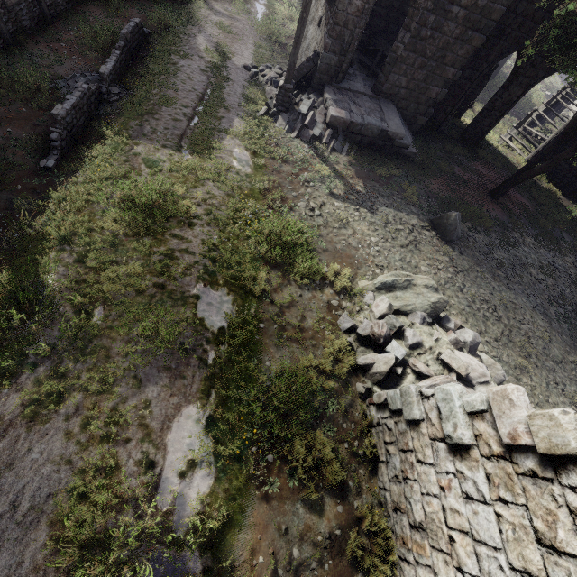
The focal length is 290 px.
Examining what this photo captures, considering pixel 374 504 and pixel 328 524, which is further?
pixel 374 504

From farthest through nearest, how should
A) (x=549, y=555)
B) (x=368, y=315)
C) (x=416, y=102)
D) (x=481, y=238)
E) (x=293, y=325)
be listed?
(x=416, y=102)
(x=481, y=238)
(x=368, y=315)
(x=293, y=325)
(x=549, y=555)

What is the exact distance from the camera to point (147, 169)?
796cm

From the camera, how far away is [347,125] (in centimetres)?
1173

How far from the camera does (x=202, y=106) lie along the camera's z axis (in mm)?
10602

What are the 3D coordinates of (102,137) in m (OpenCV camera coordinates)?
(-5.40, -4.38, 8.37)

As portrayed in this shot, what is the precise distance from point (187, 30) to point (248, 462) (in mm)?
17927

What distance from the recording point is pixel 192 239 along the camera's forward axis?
7129 millimetres

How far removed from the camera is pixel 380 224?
9.88 m

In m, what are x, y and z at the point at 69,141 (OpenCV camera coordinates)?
(-5.88, -3.96, 7.76)

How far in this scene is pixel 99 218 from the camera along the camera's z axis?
261 inches

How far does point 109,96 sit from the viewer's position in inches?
365

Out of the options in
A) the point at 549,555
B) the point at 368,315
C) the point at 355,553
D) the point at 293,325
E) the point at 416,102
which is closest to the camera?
the point at 549,555

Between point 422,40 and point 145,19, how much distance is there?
12.3 metres

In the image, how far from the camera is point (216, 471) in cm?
466

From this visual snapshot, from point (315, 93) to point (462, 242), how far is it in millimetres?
8714

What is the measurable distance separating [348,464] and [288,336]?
2.70 metres

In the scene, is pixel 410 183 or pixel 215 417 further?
pixel 410 183

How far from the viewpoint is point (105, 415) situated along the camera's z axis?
466cm

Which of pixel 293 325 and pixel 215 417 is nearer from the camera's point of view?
pixel 215 417

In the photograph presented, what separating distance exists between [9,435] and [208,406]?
2784 millimetres

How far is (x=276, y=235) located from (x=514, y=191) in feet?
49.0

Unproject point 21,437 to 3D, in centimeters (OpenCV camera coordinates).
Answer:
(-388, 217, 419)
